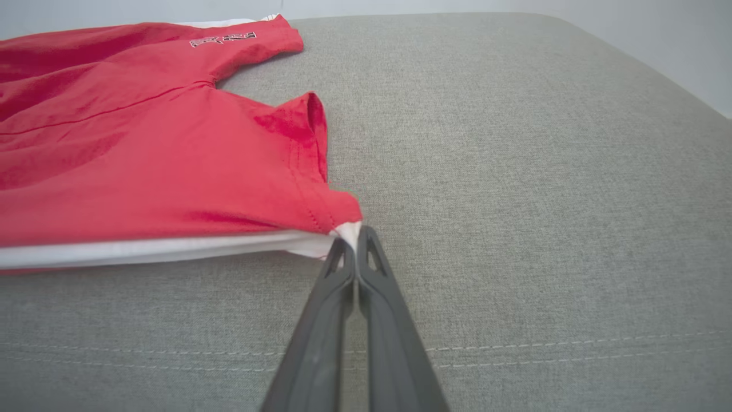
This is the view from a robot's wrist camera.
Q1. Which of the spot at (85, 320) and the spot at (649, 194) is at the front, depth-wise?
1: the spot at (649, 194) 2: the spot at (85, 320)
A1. 2

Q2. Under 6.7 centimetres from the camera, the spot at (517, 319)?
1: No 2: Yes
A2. 1

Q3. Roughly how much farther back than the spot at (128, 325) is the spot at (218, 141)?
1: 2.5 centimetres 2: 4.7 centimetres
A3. 2

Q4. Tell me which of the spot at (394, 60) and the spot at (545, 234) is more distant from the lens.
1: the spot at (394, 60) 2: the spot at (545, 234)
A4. 1

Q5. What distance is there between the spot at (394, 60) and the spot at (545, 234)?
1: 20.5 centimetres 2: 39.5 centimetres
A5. 1

